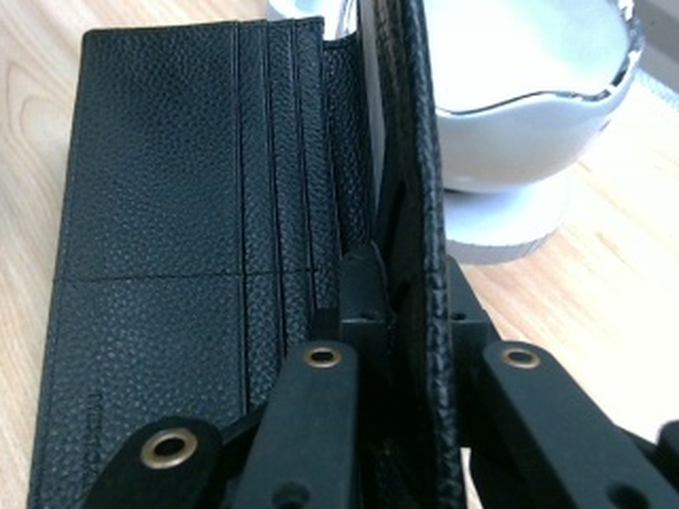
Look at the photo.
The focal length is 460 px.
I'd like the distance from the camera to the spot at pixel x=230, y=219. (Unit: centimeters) The camera is 13.5 centimeters from the spot at pixel x=230, y=219.
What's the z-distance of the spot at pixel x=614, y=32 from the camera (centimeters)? I'd estimate 18.7 centimeters.
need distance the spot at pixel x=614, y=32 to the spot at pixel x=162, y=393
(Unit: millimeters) 214 millimeters or so.
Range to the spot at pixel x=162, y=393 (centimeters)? 10.7 centimeters or so.
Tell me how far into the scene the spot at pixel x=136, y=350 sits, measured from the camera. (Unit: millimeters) Roughly 113 millimeters.
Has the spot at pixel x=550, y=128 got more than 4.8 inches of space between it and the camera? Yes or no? yes
